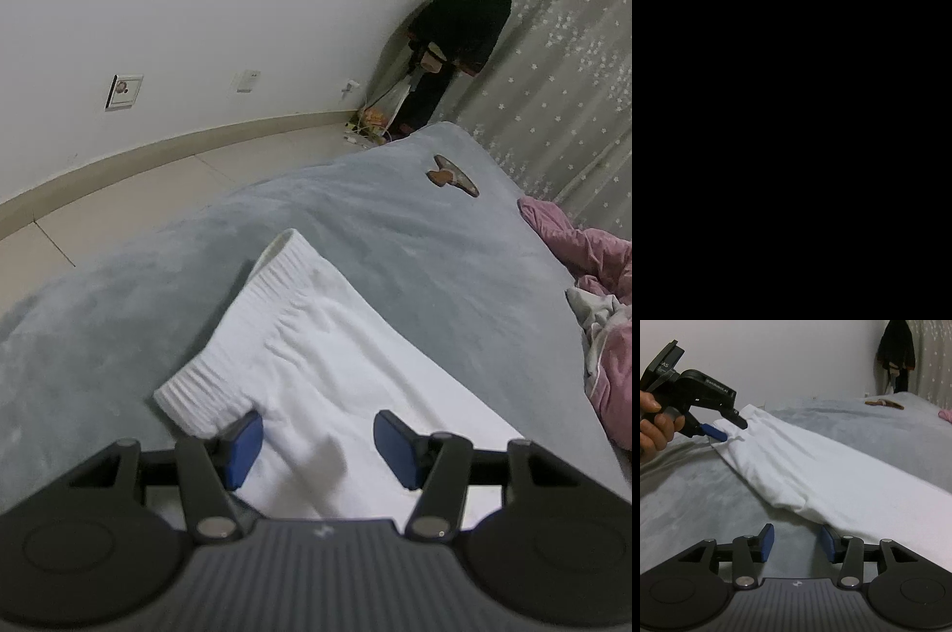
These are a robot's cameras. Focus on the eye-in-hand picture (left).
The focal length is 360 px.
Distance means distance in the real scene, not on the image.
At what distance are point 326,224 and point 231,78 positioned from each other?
1.00 m

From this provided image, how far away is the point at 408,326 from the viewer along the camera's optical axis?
0.881 feet

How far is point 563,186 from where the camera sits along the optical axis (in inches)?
70.41

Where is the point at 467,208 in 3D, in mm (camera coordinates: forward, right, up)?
(596, 272, 197)

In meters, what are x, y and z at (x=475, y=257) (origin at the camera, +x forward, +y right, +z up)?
(0.454, 0.215, 0.081)

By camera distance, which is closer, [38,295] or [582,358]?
[38,295]

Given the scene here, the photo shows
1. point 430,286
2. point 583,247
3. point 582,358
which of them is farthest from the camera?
point 583,247

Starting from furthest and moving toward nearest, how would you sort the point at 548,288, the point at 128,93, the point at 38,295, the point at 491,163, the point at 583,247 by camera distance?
the point at 491,163, the point at 583,247, the point at 128,93, the point at 548,288, the point at 38,295

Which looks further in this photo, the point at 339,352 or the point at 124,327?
the point at 339,352

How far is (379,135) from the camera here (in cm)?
200.5

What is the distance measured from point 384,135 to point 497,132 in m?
0.72

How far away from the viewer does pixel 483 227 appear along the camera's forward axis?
57.6 centimetres

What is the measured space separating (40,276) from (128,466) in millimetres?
768

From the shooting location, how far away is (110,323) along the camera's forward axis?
15.3cm

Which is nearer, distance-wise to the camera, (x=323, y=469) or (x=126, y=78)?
(x=323, y=469)

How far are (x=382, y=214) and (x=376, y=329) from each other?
0.18m

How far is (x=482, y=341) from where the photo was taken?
0.33 meters

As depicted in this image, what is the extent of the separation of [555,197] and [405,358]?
2324 millimetres

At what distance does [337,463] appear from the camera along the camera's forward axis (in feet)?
0.55

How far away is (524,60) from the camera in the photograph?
1.47m

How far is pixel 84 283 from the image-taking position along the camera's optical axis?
0.16m

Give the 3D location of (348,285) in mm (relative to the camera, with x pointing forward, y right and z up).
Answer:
(227, 20, 19)

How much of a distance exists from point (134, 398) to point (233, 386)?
0.04 m
